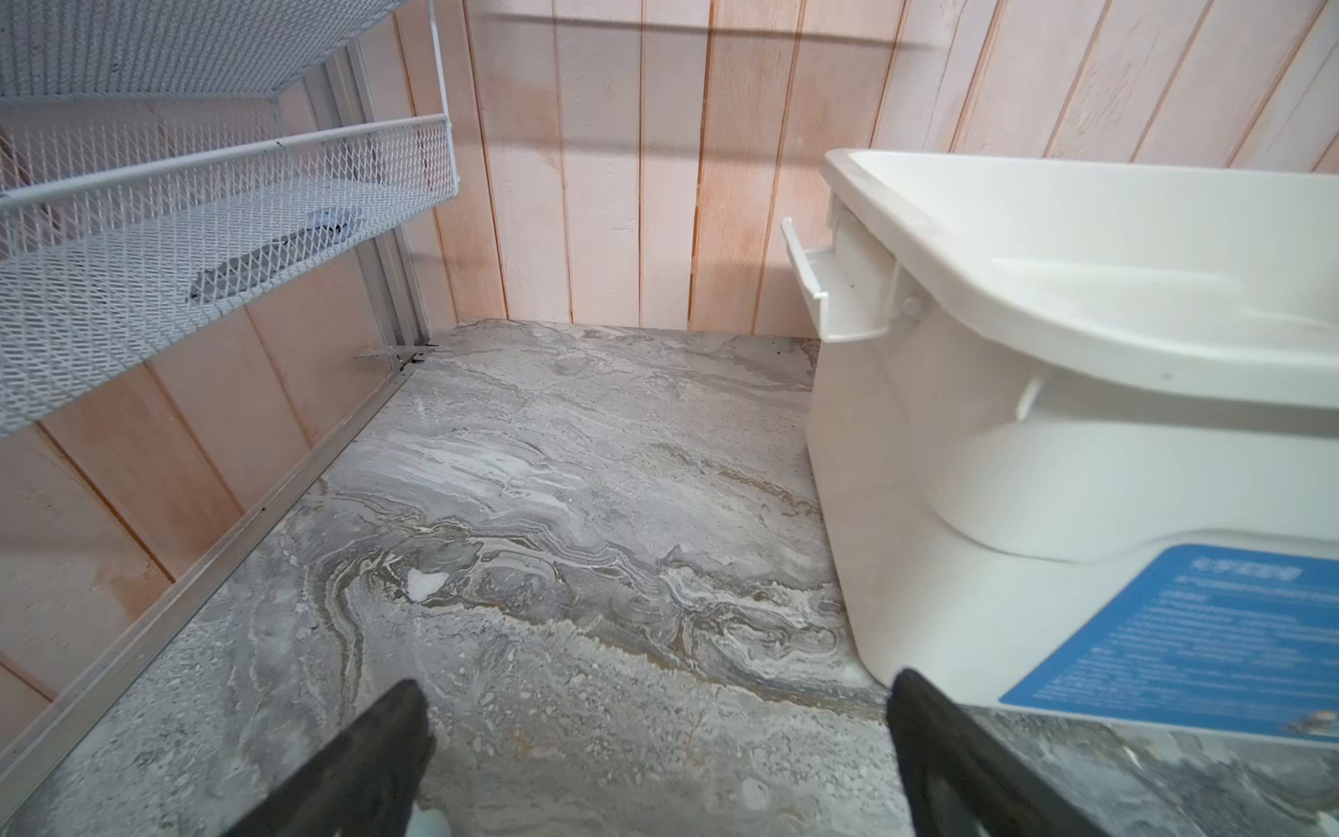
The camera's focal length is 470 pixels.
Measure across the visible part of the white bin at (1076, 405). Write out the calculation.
True size ≈ 26.3 cm
Edge pixels: (1060, 162), (1060, 711)
Size in pixels = 711 − 162 = 549 px
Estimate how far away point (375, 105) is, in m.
0.393
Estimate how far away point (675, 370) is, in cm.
41.7
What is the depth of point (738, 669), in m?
0.214
